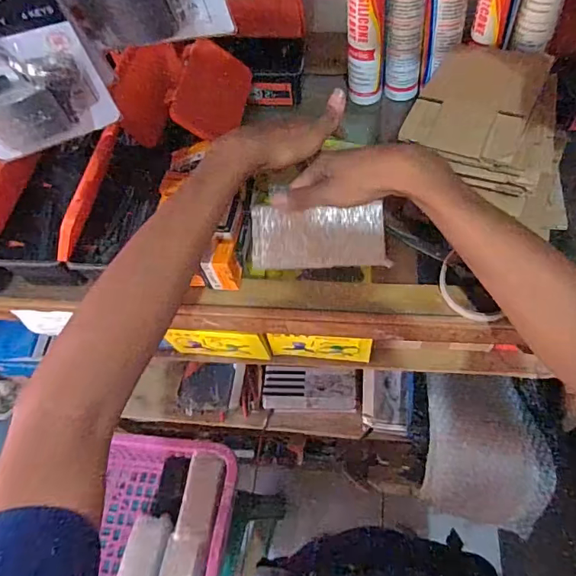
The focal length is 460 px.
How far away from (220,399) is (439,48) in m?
0.741

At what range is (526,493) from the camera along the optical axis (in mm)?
703

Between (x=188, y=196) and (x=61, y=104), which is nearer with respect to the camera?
(x=61, y=104)

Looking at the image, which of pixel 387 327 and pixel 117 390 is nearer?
pixel 117 390

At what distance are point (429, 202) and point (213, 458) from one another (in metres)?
0.765

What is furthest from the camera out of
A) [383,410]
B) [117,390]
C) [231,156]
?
[383,410]

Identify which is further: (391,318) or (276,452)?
(276,452)

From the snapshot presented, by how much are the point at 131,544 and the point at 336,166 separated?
2.817ft

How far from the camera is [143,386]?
1015 millimetres

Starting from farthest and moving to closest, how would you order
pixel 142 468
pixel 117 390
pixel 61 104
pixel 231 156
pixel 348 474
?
1. pixel 348 474
2. pixel 142 468
3. pixel 231 156
4. pixel 117 390
5. pixel 61 104

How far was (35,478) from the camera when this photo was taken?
0.308 meters

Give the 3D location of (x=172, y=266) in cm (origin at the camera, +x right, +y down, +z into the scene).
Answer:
(-9.1, -2.0, 37.6)

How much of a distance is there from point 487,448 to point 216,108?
0.632m

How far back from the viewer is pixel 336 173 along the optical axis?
409 mm

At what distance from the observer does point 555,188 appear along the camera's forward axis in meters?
0.490

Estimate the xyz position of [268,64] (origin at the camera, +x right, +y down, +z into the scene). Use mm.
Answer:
(-26, -315, 611)

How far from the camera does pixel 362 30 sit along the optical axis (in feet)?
1.668

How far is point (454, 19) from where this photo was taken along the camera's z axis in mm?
497

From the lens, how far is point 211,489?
3.132 ft

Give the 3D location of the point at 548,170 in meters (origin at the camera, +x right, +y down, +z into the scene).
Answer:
(0.275, -0.124, 0.449)

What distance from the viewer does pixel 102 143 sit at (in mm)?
436

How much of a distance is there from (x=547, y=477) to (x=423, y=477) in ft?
0.602

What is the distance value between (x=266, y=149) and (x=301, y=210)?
6.8 centimetres
